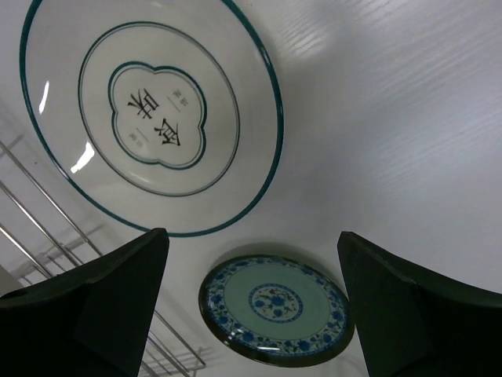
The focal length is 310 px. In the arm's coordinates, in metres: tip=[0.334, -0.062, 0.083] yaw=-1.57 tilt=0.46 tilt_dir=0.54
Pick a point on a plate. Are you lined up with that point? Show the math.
Plate: pixel (152, 97)
Spot straight below the gripper: (284, 164)
Error right in the picture ~ -0.102 m
Error up in the picture ~ 0.046 m
Picture right, in the arm's axes = (cos(yaw), sin(yaw)) = (cos(-1.57), sin(-1.57)) = (0.001, -1.000)
Picture up, in the arm's axes = (-sin(yaw), cos(yaw)) = (1.000, 0.001)
Move = error right * picture right + error up * picture up = -0.102 * (0.001, -1.000) + 0.046 * (1.000, 0.001) = (0.046, 0.102) m
Target = tip + move = (0.334, -0.062) + (0.046, 0.102) = (0.380, 0.040) m
Length of the move = sqrt(0.046**2 + 0.102**2) = 0.112 m
Lined up (within 0.02 m)? 0.112 >= 0.02, so no
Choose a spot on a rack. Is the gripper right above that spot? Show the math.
Rack: pixel (159, 361)
Spot straight below the gripper: (284, 164)
Error right in the picture ~ -0.155 m
Error up in the picture ~ -0.294 m
Picture right, in the arm's axes = (cos(yaw), sin(yaw)) = (cos(-1.57), sin(-1.57)) = (0.001, -1.000)
Picture up, in the arm's axes = (-sin(yaw), cos(yaw)) = (1.000, 0.001)
Move = error right * picture right + error up * picture up = -0.155 * (0.001, -1.000) + (-0.294) * (1.000, 0.001) = (-0.294, 0.155) m
Target = tip + move = (0.334, -0.062) + (-0.294, 0.155) = (0.040, 0.093) m
Length of the move = sqrt((-0.294)**2 + 0.155**2) = 0.332 m
Lined up (within 0.02 m)? 0.332 >= 0.02, so no
